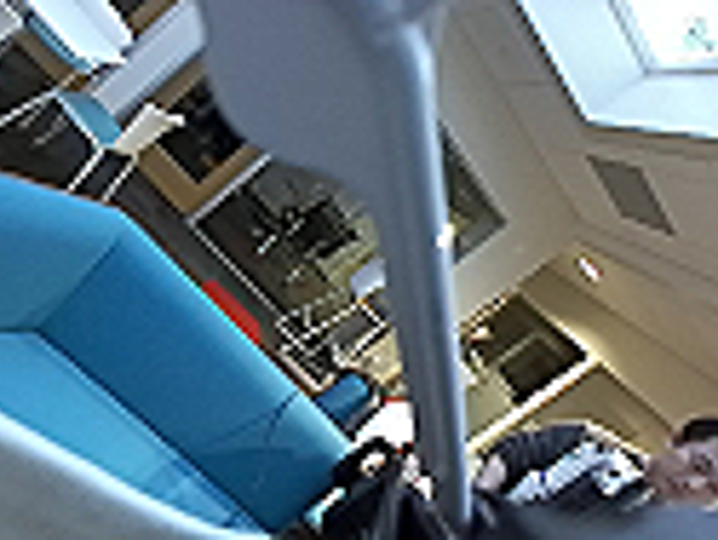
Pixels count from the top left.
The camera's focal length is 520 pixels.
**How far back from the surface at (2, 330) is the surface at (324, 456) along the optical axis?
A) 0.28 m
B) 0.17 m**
A

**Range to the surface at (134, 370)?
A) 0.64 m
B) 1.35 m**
B

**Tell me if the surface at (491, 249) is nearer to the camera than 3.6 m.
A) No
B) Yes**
A

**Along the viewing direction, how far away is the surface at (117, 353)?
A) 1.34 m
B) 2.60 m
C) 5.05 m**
A

